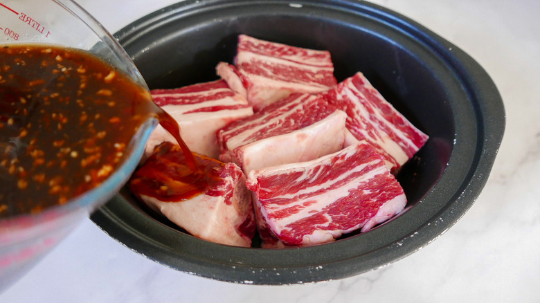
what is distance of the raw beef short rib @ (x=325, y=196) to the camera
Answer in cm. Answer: Looking through the camera, the raw beef short rib @ (x=325, y=196) is about 40.6 cm away.
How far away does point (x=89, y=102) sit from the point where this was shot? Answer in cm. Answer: Relative to the camera, point (x=89, y=102) sits at a depth of 36.4 cm.
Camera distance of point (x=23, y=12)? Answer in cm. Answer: Point (x=23, y=12) appears at a camera distance of 40.7 cm.
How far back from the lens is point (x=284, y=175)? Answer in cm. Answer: From the viewpoint of this photo, point (x=284, y=175) is 41.2 cm away.
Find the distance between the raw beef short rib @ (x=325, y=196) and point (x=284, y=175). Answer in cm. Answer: As the crow flies, the raw beef short rib @ (x=325, y=196) to point (x=284, y=175) is 3.0 cm.
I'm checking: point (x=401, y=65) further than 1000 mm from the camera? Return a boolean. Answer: false
